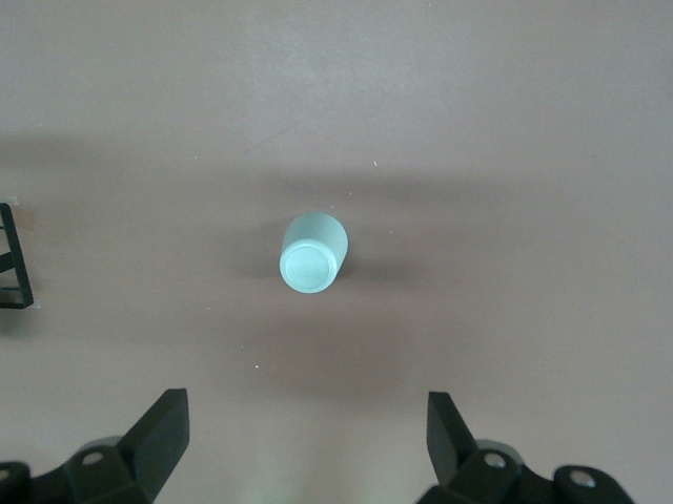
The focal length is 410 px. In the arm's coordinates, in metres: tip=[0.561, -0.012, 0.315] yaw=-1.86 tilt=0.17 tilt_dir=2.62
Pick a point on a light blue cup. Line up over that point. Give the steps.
Light blue cup: pixel (317, 240)
Going straight down, the gripper lands at: (336, 237)
Error right in the image: about -0.018 m
Error up in the image: about 0.005 m
Image right, in the arm's axes = (cos(yaw), sin(yaw)) = (cos(-1.86), sin(-1.86)) = (-0.285, -0.958)
Image up, in the arm's axes = (-sin(yaw), cos(yaw)) = (0.958, -0.285)
Move = error right * image right + error up * image up = -0.018 * (-0.285, -0.958) + 0.005 * (0.958, -0.285) = (0.010, 0.016) m
Goal = tip + move = (0.561, -0.012) + (0.010, 0.016) = (0.571, 0.004) m
Distance to move = sqrt(0.010^2 + 0.016^2) = 0.019 m
Lined up already (within 0.02 m)? 0.019 < 0.02, so yes
